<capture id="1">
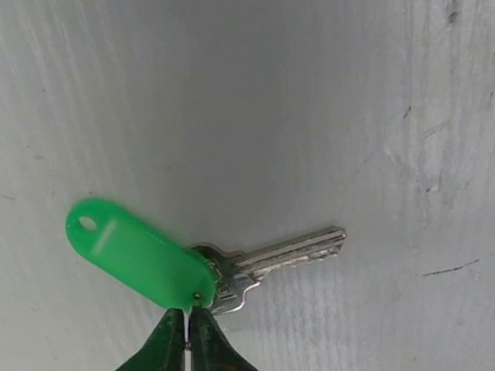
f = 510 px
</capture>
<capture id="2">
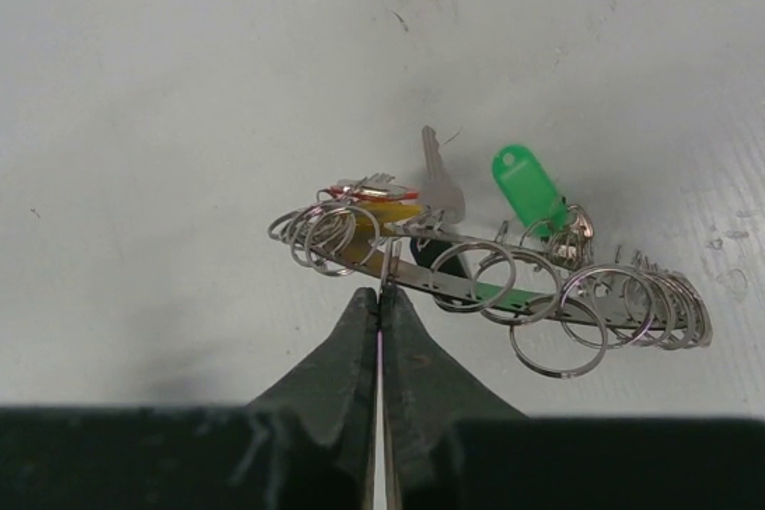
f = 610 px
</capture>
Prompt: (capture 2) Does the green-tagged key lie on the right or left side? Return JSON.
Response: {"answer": "right"}

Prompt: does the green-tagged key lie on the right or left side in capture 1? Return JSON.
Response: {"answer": "left"}

